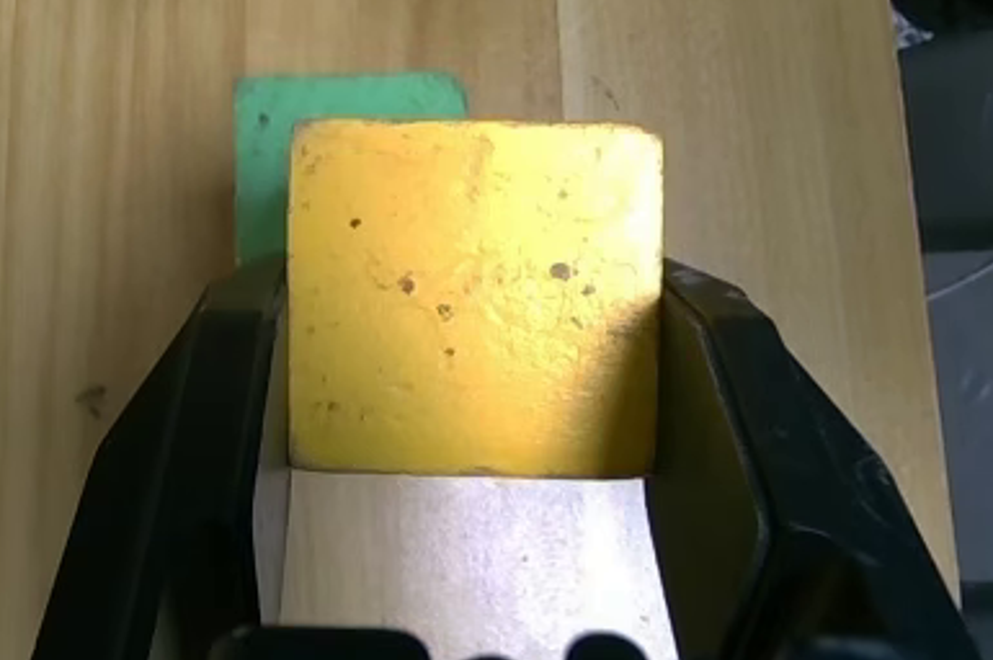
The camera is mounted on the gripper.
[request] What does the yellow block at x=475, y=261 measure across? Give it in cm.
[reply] approx. 3.9 centimetres
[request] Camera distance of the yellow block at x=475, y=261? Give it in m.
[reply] approx. 0.107 metres
